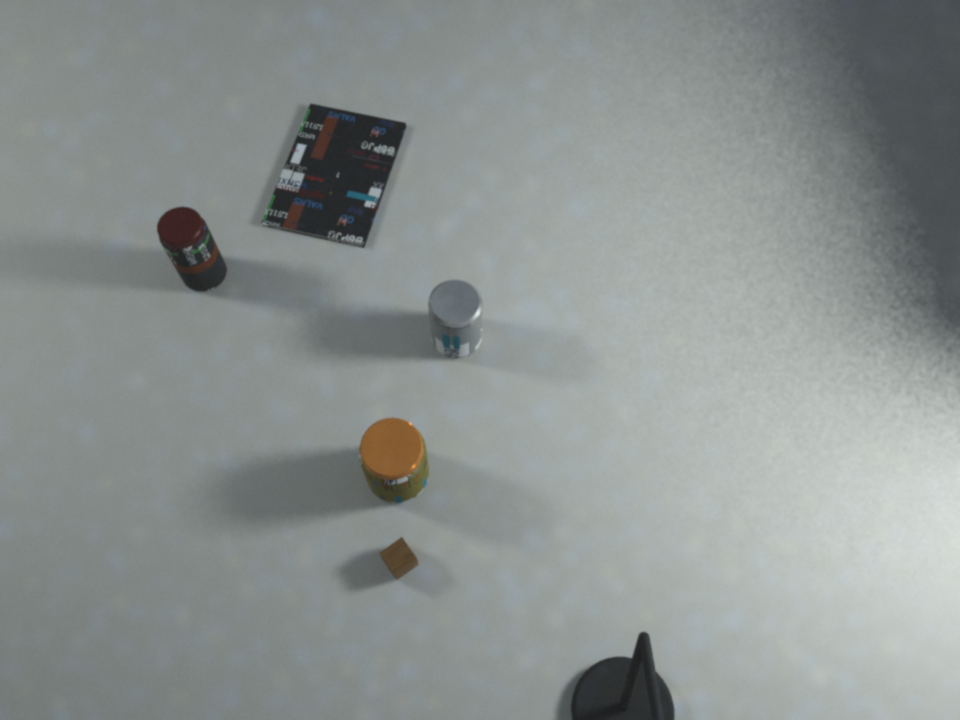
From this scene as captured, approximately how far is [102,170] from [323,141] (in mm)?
355

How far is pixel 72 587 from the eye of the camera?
1.17m

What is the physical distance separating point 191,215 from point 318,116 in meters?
0.33

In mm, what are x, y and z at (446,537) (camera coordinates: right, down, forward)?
(-45, 236, 1205)

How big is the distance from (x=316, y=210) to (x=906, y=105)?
99.5 cm

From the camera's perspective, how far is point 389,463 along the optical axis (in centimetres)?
113.0

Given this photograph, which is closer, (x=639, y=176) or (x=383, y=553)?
(x=383, y=553)

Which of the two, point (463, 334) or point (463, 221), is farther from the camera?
point (463, 221)

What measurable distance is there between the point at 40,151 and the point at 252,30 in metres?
0.41

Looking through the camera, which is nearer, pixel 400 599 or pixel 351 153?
pixel 400 599

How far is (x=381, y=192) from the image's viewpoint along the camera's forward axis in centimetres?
142.2

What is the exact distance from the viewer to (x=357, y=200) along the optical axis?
141.4 cm

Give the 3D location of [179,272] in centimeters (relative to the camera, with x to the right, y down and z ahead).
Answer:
(-43.6, -12.7, 131.1)

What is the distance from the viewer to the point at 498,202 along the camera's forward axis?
4.685ft

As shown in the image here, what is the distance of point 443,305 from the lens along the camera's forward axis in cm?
122.6

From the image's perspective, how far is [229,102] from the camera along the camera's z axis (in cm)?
150.7

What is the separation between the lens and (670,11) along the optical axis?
1600 millimetres

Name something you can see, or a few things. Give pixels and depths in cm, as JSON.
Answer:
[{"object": "book", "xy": [335, 175], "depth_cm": 143.4}, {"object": "cube", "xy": [399, 558], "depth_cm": 115.7}]
